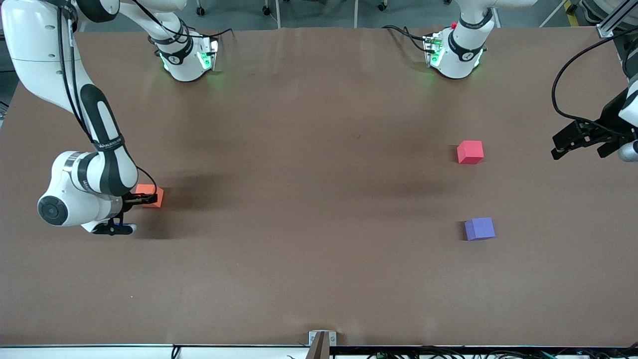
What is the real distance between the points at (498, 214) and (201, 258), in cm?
97.8
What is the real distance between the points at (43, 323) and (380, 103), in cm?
130.8
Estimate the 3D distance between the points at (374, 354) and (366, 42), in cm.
113.4
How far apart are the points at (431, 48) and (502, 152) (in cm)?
49.4
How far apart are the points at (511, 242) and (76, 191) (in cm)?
122.7
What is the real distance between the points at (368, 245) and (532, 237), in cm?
52.7
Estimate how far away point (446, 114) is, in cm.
121.8
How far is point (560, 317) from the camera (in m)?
0.969
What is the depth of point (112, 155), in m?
0.737
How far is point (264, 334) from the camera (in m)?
0.968
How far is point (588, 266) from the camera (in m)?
1.017
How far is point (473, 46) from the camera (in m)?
1.135
